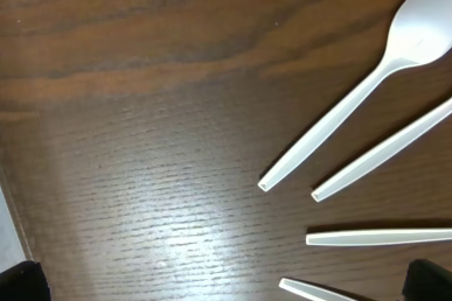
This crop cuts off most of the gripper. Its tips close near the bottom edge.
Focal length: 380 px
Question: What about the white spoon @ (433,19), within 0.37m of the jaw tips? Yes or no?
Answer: yes

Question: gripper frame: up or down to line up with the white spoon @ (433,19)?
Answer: up

